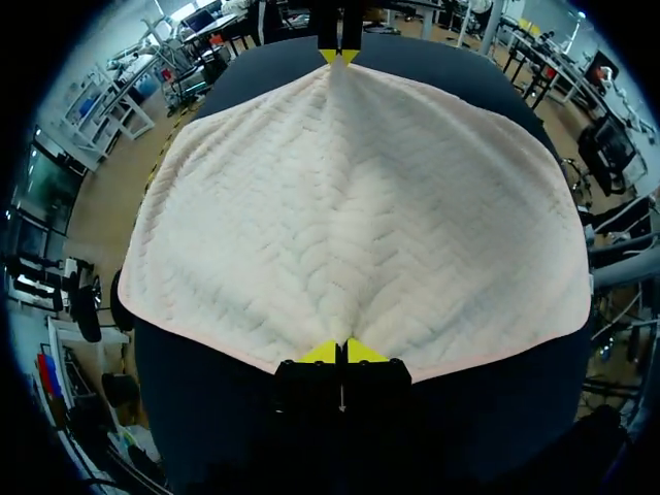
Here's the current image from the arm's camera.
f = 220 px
The camera's distance to pixel 381,304 comes out to 6 inches.
The distance from pixel 488,267 to pixel 326,229 is 5 inches.
Along the camera's viewing axis, pixel 439,373 is 5 inches out.
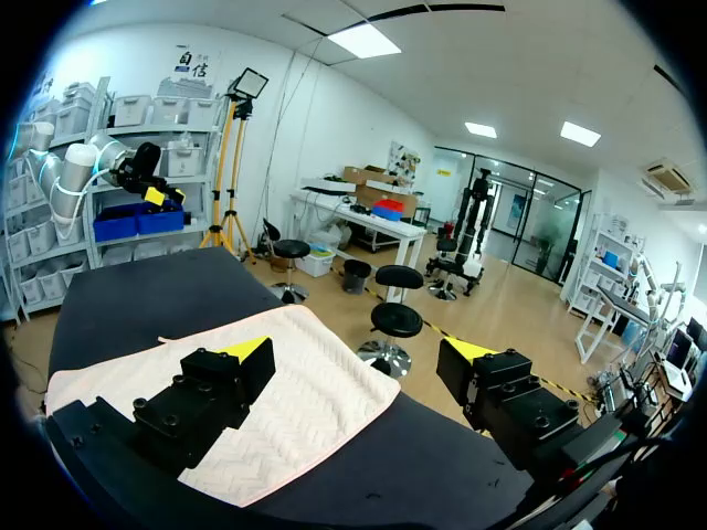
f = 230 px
The camera's distance to pixel 282,361 comes out to 16 inches.
The distance from pixel 435,170 to pixel 344,430 is 199 inches.
Along the camera's viewing axis, pixel 330,409 is 13 inches out.
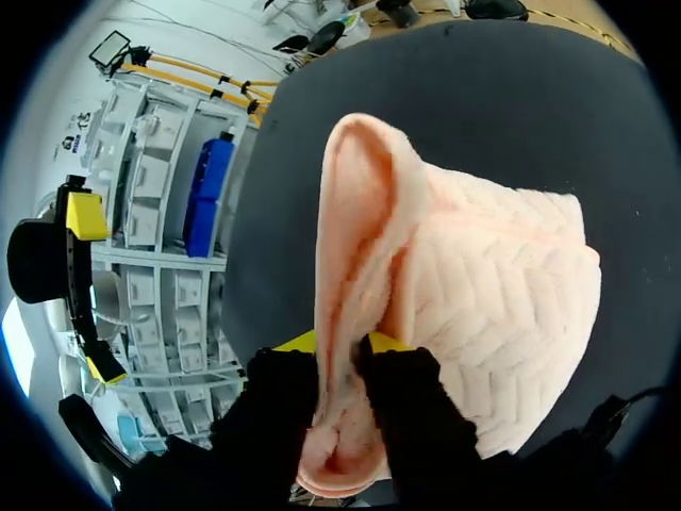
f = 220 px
The camera's distance to pixel 194,306 comes out to 64 inches.
The distance from pixel 194,306 to pixel 313,141 is 77 inches.
Along the camera's viewing axis, pixel 446,324 is 5 inches out.
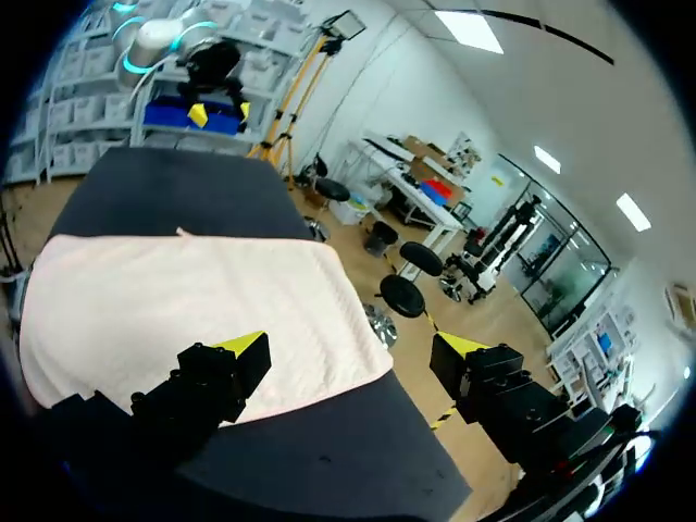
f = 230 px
The camera's distance to pixel 334,198 comes out to 64 inches.
The distance from pixel 313,207 to pixel 513,186 is 156 inches.
Along the camera's viewing axis, pixel 169,239 is 13 inches out.
